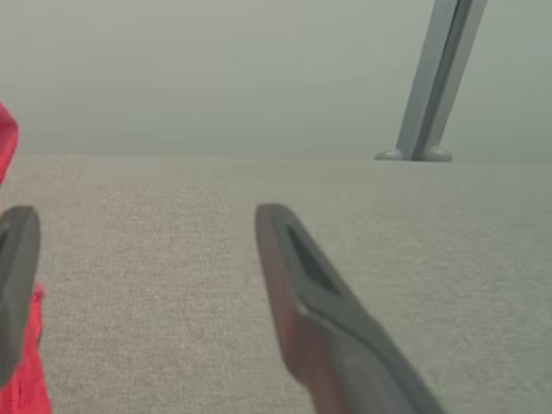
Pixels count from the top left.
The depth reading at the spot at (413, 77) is 77.0 cm.
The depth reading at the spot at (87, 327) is 26.7 cm.
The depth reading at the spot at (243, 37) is 69.3 cm.
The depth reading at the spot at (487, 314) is 32.1 cm.
